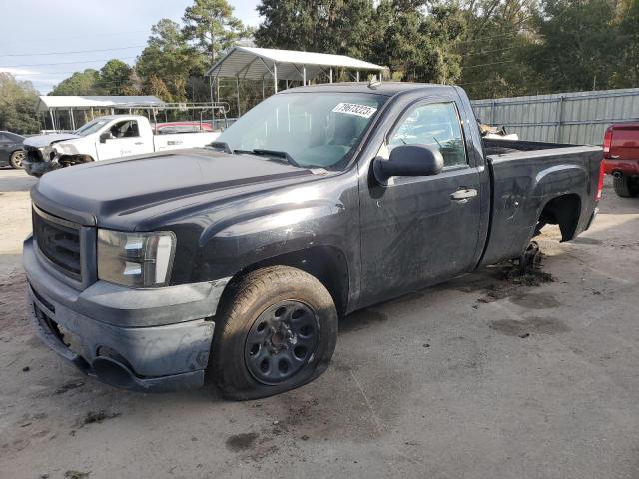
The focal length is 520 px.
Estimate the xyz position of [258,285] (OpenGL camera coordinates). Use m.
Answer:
(-0.33, -0.25, -2.81)

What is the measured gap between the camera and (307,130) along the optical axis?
12.2 feet

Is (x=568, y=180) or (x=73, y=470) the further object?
(x=568, y=180)

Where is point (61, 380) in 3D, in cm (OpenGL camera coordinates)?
(-164, -90, -331)

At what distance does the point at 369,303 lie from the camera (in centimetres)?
358

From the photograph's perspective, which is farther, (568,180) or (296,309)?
(568,180)

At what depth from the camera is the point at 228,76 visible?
76.7 ft

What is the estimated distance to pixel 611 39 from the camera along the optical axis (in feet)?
115

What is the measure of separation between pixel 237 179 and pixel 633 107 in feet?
55.3

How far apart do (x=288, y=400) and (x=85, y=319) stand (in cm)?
123

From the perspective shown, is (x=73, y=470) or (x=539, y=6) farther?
(x=539, y=6)

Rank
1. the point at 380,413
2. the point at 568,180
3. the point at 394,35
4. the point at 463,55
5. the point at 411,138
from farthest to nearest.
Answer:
the point at 463,55
the point at 394,35
the point at 568,180
the point at 411,138
the point at 380,413

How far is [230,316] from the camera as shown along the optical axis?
8.96 ft

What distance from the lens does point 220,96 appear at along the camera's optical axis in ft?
192

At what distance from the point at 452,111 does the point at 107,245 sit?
266 centimetres

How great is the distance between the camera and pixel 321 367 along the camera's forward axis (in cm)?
321

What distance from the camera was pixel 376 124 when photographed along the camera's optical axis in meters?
3.44

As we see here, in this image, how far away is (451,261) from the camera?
12.9 feet

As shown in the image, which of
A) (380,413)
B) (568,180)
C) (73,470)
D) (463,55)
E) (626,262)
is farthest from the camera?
(463,55)

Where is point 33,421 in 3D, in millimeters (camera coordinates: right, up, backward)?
(-1584, -1009, -2879)

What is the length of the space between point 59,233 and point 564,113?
1863 cm

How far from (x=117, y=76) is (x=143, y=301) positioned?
84729mm

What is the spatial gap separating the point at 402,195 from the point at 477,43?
50.5m
